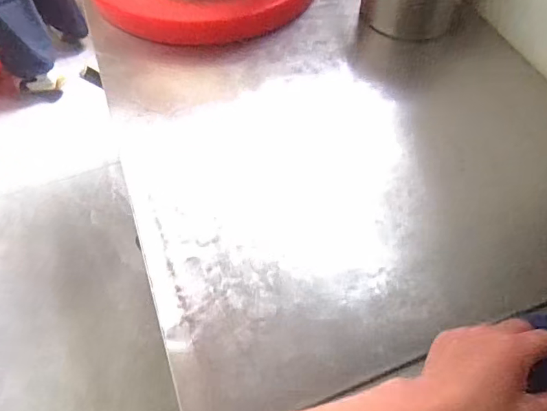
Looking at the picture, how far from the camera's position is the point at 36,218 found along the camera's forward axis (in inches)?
56.17

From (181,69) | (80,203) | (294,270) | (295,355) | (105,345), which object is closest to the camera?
(295,355)

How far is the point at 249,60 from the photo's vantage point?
701 millimetres

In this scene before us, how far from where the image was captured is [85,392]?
3.930ft

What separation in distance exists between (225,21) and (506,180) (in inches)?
17.98

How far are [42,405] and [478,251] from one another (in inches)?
43.79

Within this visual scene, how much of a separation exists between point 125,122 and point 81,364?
82.4cm

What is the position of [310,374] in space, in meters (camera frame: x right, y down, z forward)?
(0.036, 0.159, 0.463)

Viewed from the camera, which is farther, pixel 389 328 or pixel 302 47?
pixel 302 47

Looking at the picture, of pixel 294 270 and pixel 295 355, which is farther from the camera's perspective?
pixel 294 270

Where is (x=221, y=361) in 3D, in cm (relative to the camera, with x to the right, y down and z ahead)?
(-5.1, 15.2, 48.0)

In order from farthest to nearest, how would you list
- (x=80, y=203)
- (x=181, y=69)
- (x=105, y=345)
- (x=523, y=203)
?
(x=80, y=203), (x=105, y=345), (x=181, y=69), (x=523, y=203)

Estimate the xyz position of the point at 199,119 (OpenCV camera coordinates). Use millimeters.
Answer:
(-103, -121, 658)

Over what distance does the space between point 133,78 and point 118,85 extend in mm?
23

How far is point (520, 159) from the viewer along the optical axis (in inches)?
23.60

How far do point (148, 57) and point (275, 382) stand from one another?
0.493 m

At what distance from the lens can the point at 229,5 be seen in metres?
0.707

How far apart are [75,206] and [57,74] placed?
0.548m

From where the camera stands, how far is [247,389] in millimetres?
467

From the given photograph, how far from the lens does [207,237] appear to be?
549 millimetres

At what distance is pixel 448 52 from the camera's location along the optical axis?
0.689 m

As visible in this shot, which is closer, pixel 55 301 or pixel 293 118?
pixel 293 118

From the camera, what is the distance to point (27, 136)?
1.603 metres
